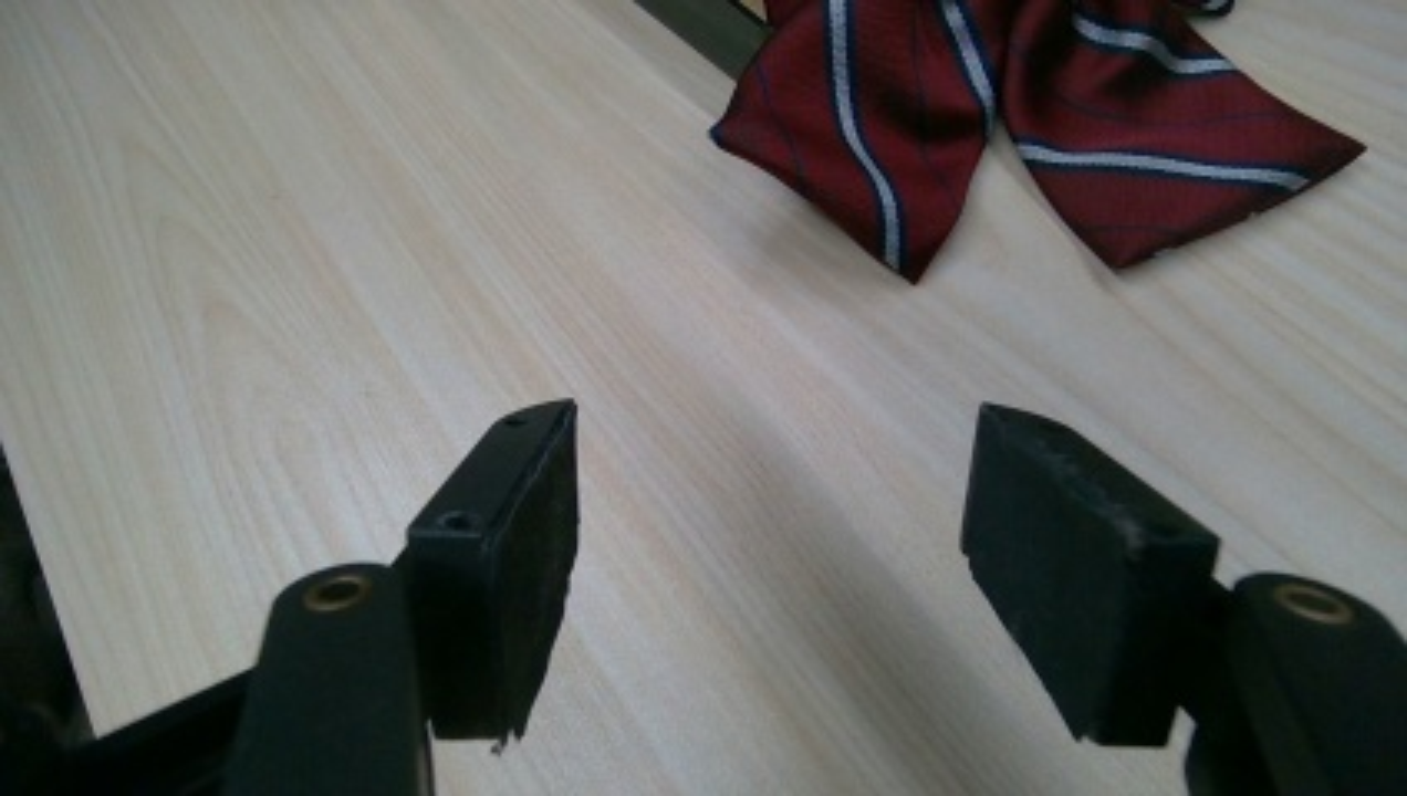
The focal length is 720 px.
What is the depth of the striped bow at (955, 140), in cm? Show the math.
Actual size ≈ 14.7 cm
Endpoints: (718, 140), (1352, 140)
Size in pixels = 1352 - 718 = 634 px
Distance = focal length × actual size / size in pixels = 720 × 14.7 / 634 = 16.7 cm
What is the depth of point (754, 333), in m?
0.178
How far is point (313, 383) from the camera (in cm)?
19.3
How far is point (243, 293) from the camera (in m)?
0.209
